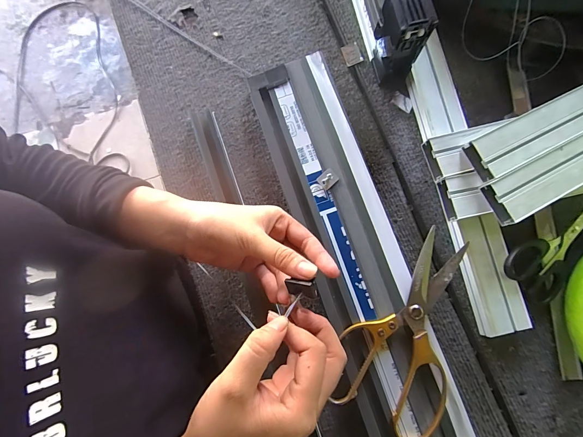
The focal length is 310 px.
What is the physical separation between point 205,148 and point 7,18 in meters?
1.966

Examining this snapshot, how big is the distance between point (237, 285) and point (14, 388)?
19.8 centimetres

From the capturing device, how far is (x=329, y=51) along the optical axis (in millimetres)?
385

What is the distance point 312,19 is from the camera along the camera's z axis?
39.4 centimetres

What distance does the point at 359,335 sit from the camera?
1.007 ft

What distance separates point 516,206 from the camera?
29.3 centimetres

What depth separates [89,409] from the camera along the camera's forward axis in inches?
7.22

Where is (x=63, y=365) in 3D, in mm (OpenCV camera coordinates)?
(-131, 85, 178)

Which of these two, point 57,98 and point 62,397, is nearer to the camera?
point 62,397

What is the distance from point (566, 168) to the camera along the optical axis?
1.005 ft

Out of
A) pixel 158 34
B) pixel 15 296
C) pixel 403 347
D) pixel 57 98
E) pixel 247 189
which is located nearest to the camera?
pixel 15 296

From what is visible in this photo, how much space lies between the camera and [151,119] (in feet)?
1.219

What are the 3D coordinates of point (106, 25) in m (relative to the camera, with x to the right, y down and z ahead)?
(-0.930, -0.972, 1.561)

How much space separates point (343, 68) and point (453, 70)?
0.137 m

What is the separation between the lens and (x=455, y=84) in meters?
0.378

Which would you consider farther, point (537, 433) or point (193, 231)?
point (537, 433)

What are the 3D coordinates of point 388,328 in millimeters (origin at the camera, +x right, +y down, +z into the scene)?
(92, 104, 294)

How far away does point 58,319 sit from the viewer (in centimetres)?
18.1

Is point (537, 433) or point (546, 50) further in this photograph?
point (546, 50)

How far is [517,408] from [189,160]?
1.423ft

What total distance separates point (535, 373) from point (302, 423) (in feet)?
0.900

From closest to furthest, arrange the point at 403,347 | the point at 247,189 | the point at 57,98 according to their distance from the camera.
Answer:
1. the point at 403,347
2. the point at 247,189
3. the point at 57,98

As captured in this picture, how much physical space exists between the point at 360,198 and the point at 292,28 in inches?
9.46
